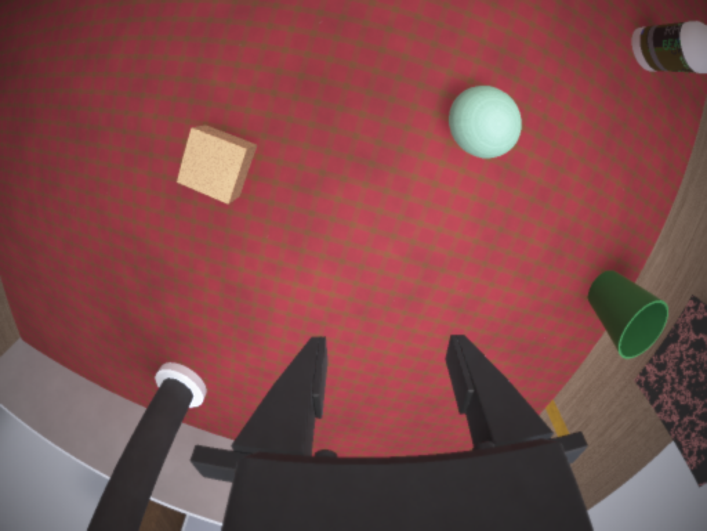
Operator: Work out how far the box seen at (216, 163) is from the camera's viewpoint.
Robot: It's about 28.4 cm away.
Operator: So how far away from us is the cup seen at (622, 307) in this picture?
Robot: Roughly 29.1 cm from the viewpoint.
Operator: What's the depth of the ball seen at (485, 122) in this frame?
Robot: Depth: 22.9 cm.
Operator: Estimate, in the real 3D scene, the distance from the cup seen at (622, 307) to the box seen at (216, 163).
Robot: ~47.0 cm
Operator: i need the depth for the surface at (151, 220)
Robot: Its depth is about 34.7 cm.
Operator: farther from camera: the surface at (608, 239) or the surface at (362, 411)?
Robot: It would be the surface at (362, 411).
